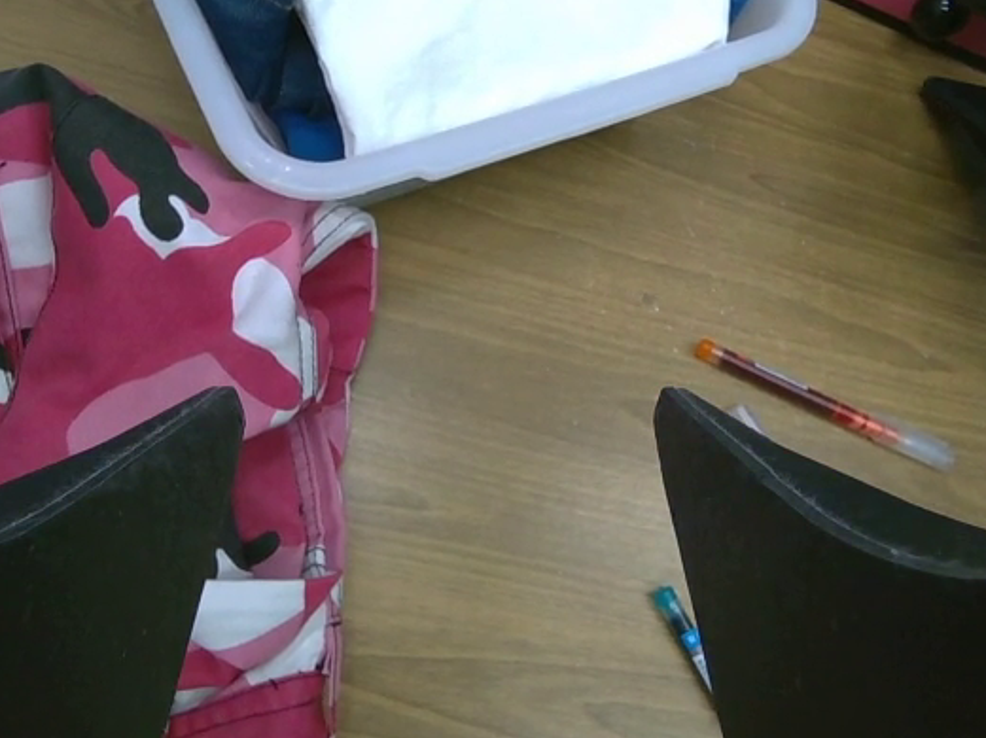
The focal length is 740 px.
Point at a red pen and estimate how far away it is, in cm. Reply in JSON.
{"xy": [824, 405], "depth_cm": 37.4}
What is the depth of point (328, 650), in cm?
28.3
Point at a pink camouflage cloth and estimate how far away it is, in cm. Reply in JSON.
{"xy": [97, 288], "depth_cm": 26.5}
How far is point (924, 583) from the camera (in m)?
0.062
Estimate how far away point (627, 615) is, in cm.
33.3
